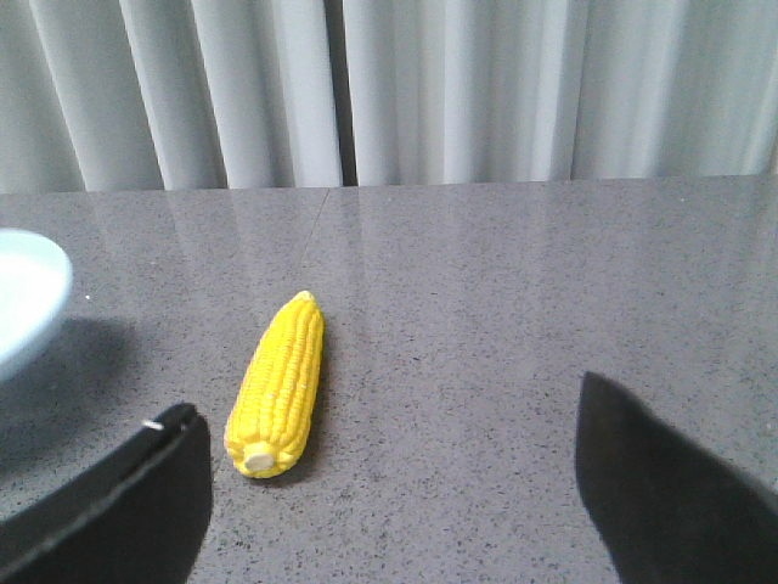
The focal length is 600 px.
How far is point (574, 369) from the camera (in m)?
0.444
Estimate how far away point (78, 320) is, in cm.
53.3
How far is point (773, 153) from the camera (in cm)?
72.6
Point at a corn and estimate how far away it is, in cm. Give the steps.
Pixel: (277, 383)
Endpoints: (245, 372), (316, 398)
Apparent size = √((316 − 245)² + (398 − 372)²) = 76 px
True size ≈ 4.9 cm
Depth = focal length × true size / apparent size = 600 × 4.9 / 76 = 38.7 cm
